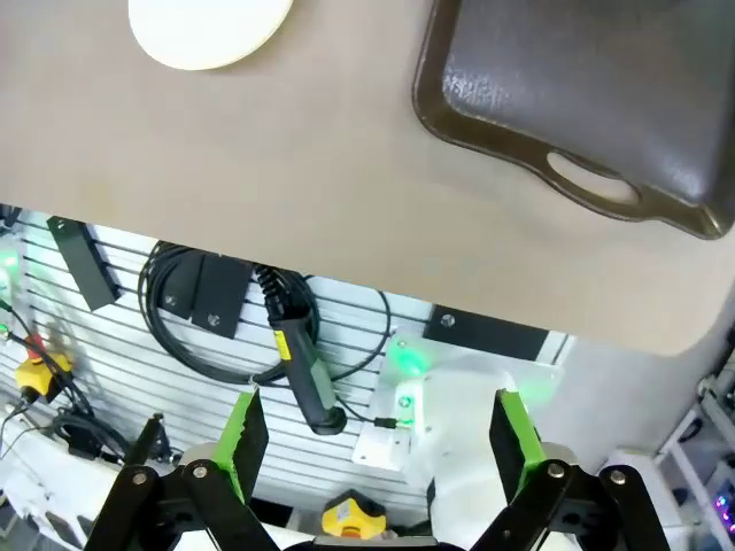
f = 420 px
Operator: Give me the difference in range between the surface at (35, 284) and the surface at (250, 432), the first being farther. Answer in centimeters.
Robot: 39.1 cm
Operator: Which is at less depth: the surface at (44, 471) or the surface at (587, 356)?
Robot: the surface at (44, 471)
Operator: Can you tell how far the surface at (566, 373) is from the camera? Answer in centimeters.
Robot: 143.0 cm
Operator: What's the camera's distance to the surface at (293, 408)? Answer in centimeters.
Robot: 57.5 cm
